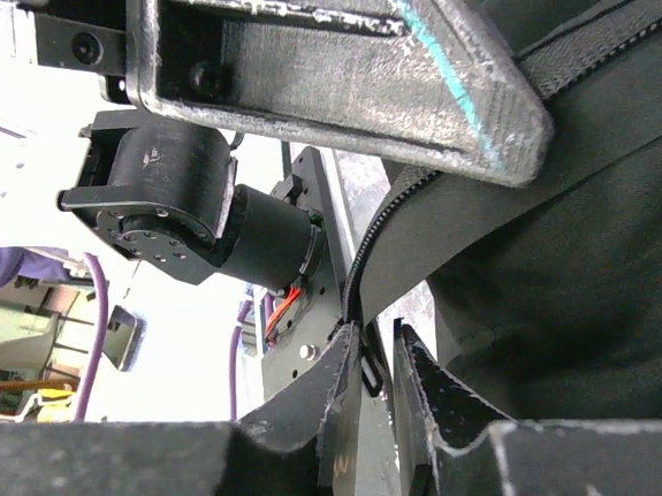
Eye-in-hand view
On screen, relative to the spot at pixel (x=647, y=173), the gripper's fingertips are lower.
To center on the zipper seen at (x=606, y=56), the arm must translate right.
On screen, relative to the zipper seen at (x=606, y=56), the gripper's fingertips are lower.
